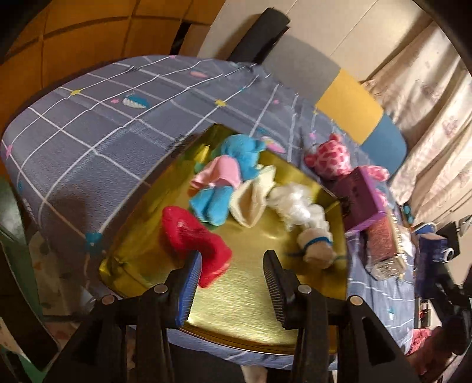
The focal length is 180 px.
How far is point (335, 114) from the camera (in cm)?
81.6
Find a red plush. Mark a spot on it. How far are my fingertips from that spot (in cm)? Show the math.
Where the fingertips would meet: at (231, 252), depth ≈ 13.1 cm
Red plush: at (185, 234), depth ≈ 17.6 cm
Ahead = object depth - fingertip depth = 17.6 - 13.1 = 4.5 cm
Right of the fingertips ≈ -4.6 cm
Down from the fingertips ≈ -0.6 cm
Straight-line distance = sqrt(ahead^2 + right^2 + down^2) = sqrt(4.5^2 + (-4.6)^2 + (-0.6)^2) = 6.5 cm
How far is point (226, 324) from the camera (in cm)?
17.0
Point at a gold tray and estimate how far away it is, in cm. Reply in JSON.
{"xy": [232, 313], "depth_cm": 18.0}
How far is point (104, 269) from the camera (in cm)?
12.0
